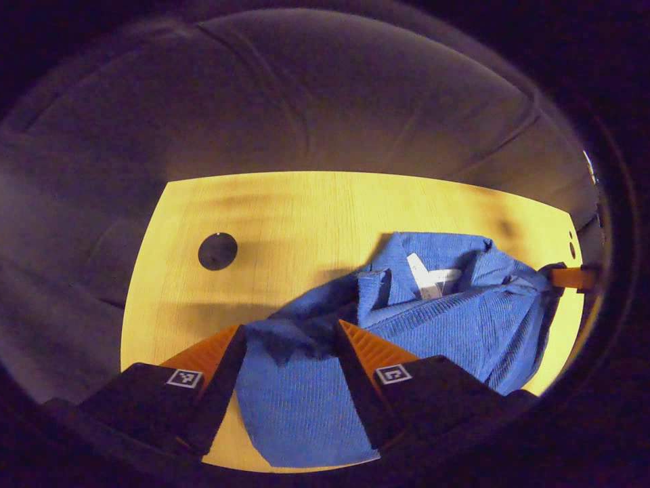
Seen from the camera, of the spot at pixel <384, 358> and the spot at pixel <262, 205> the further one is the spot at pixel <262, 205>.
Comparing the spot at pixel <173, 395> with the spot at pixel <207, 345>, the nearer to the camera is the spot at pixel <173, 395>.
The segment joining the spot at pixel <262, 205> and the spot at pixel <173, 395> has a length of 29 cm.
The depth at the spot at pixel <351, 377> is 10 cm.
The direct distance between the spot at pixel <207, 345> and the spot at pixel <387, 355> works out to 10 cm.
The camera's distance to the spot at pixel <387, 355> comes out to 9 cm.
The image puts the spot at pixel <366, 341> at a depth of 11 cm.
